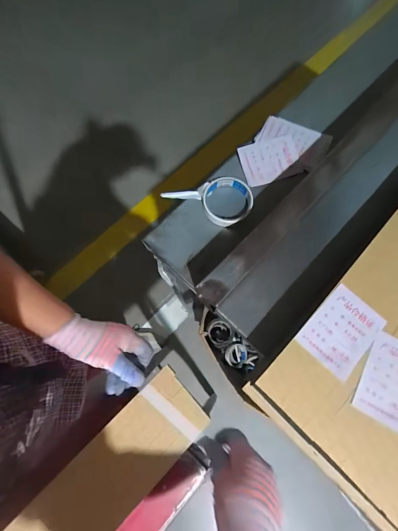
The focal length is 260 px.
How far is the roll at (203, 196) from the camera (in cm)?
45.8
